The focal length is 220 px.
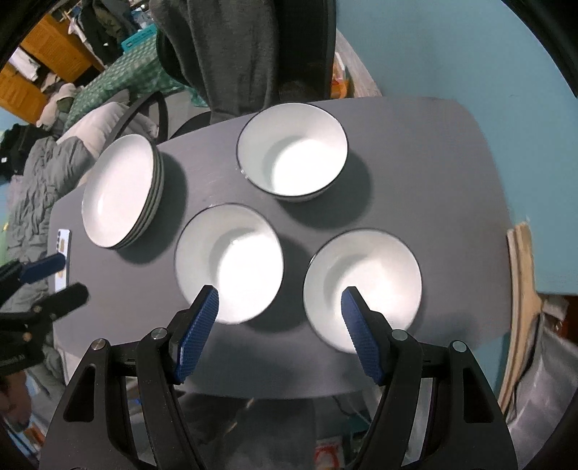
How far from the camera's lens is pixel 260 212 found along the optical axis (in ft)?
0.84

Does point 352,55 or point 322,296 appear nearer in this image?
point 322,296

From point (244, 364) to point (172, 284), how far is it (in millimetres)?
135

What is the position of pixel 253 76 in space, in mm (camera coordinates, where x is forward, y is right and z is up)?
(359, -52, 308)

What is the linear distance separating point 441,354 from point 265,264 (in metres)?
0.19

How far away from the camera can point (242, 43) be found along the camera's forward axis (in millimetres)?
290

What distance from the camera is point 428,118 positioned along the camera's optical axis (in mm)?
238

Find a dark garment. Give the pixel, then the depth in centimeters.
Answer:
[249,54], 31.0 centimeters

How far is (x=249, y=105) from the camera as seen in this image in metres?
0.43

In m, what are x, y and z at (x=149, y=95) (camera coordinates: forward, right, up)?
(0.433, -0.346, 0.364)

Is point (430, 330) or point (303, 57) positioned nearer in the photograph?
point (430, 330)

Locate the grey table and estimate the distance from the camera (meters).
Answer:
(426, 162), 0.232 meters

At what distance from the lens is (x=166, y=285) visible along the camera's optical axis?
263 mm

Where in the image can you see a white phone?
(62, 243)

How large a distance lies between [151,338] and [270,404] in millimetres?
236

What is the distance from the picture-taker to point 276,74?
0.34 m

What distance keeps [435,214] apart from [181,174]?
13.24 inches

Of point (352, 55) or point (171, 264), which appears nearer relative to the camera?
point (171, 264)

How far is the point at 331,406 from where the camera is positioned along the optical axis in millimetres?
215

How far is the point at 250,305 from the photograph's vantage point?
217 millimetres
